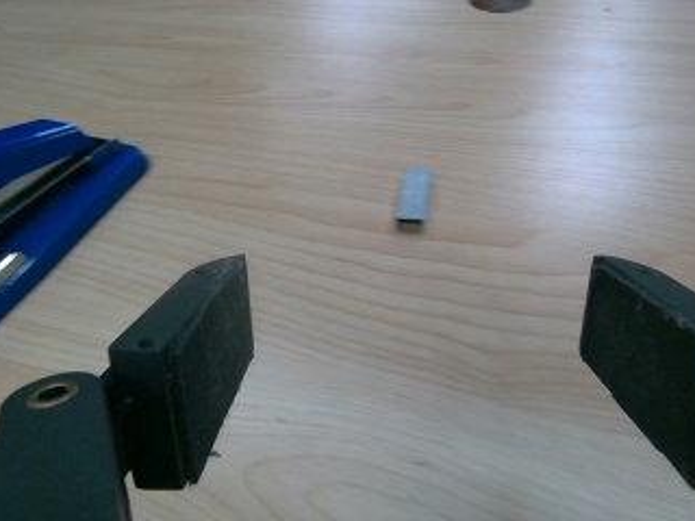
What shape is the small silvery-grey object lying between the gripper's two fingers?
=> A narrow rectangular bar
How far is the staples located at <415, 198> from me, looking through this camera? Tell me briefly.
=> The staples located at <415, 198> lies at roughly 0.214 metres from the camera.
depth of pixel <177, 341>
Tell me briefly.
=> The distance from the camera to pixel <177, 341> is 0.070 metres.
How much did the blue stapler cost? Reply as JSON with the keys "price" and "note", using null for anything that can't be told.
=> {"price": null, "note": "The price can't be told from the photo."}
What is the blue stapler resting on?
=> A light wood-grain surface
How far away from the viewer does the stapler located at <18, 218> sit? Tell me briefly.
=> From where the picture was taken, the stapler located at <18, 218> is about 0.226 metres away.
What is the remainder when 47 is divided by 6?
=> The remainder is 5, because 6 times 7 is 42 and 47 minus 42 is 5.
